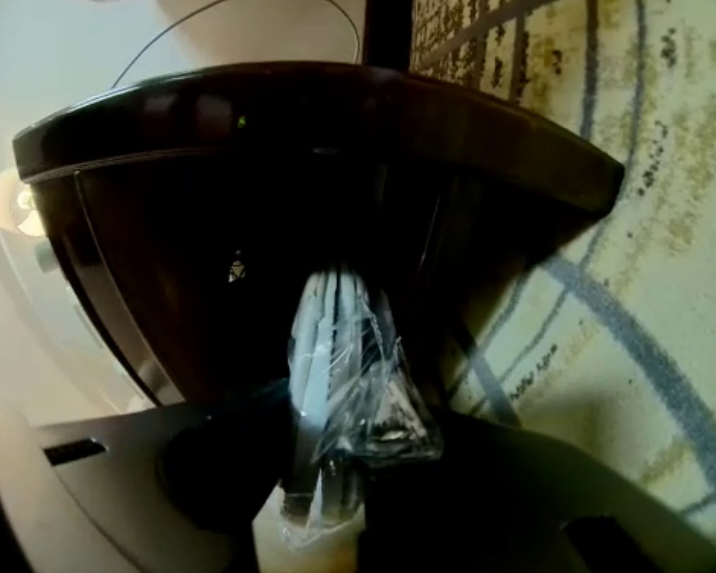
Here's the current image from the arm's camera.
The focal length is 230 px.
Input: Who's farther from the camera here, pixel (x=501, y=345) or the nightstand near (x=294, y=125)? Don't guess: give None if it isn't shown.
Output: pixel (x=501, y=345)
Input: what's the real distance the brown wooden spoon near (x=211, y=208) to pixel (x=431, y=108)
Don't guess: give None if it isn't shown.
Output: None
